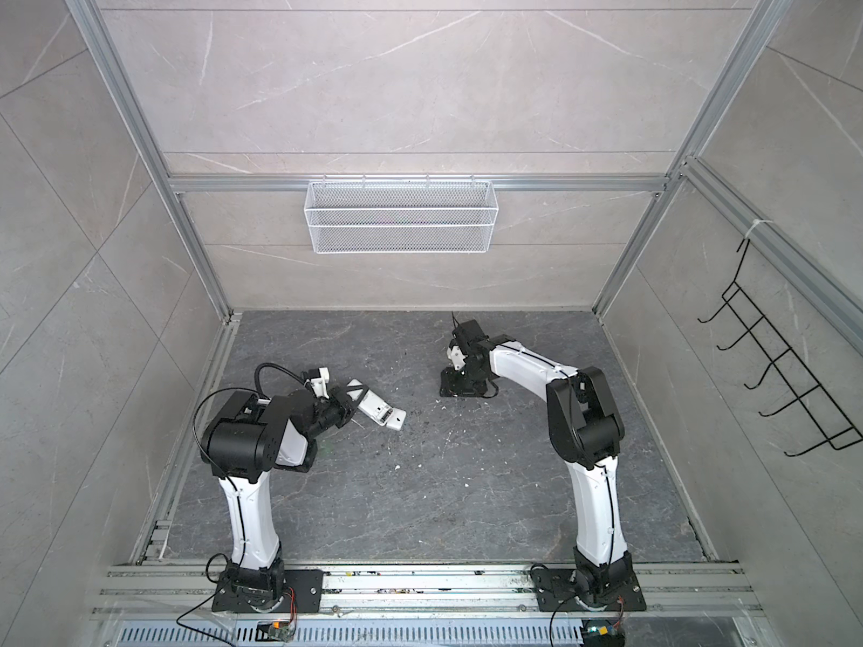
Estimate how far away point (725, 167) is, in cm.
81.0
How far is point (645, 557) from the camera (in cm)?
79.7
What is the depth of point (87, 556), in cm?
74.2
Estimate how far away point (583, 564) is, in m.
0.675
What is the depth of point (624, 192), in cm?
97.5
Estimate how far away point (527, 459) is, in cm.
92.5
